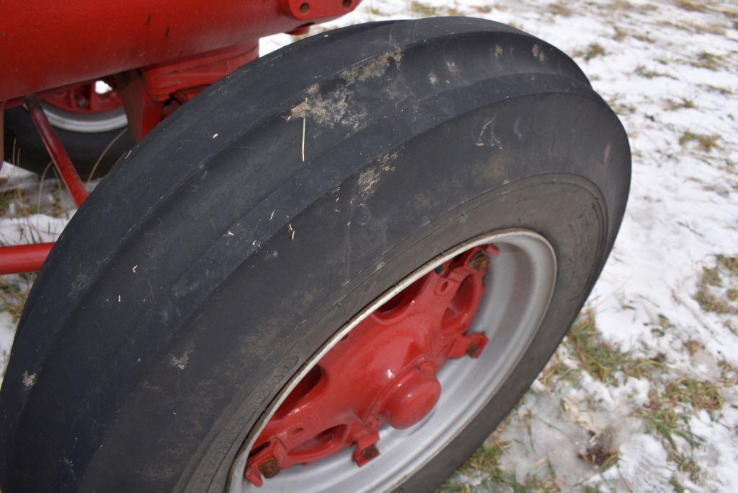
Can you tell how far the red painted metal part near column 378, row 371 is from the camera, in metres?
Looking through the camera, the red painted metal part near column 378, row 371 is about 0.975 metres away.
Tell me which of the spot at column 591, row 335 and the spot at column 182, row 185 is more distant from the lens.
In terms of distance to the camera, between the spot at column 591, row 335 and the spot at column 182, row 185 the larger belongs to the spot at column 591, row 335.
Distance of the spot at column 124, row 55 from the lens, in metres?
The spot at column 124, row 55 lies at roughly 0.900 metres from the camera.
